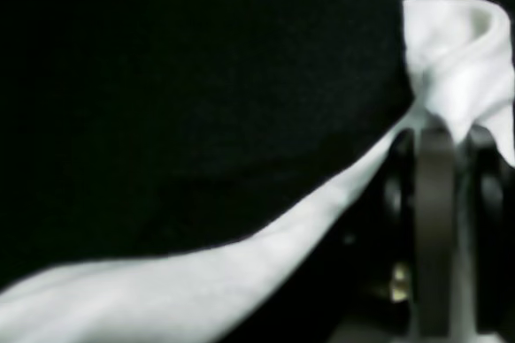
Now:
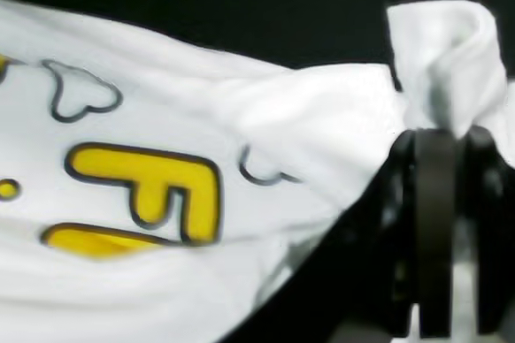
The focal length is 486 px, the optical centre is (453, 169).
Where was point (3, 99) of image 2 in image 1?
out of view
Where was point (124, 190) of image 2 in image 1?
out of view
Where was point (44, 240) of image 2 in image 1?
out of view
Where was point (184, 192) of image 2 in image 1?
out of view
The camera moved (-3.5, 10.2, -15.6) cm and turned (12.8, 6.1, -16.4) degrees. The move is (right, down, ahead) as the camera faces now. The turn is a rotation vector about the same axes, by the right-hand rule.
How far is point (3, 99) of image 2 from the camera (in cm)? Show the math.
Same point in image 1: out of view, so can't triangulate
Depth ≈ 20.2 cm
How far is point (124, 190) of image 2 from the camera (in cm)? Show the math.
Same point in image 1: out of view, so can't triangulate
Depth ≈ 20.4 cm
